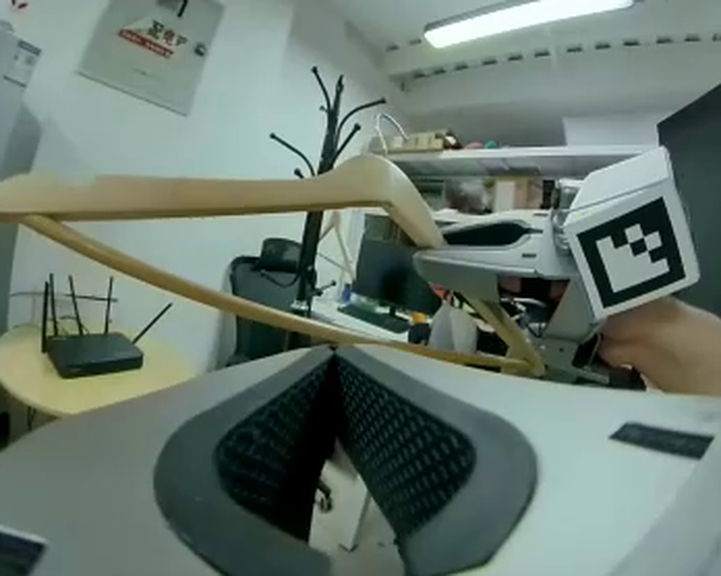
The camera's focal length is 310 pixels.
In camera coordinates, the surface at (94, 402) has a depth of 62.5 centimetres.
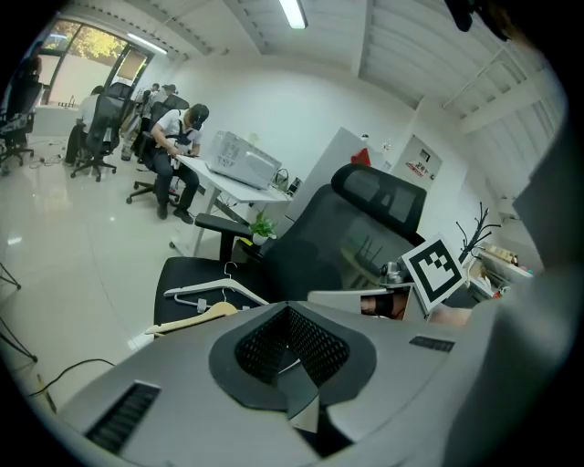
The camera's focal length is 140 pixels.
In camera coordinates, the surface at (396, 282) has a depth of 12.6 centimetres.
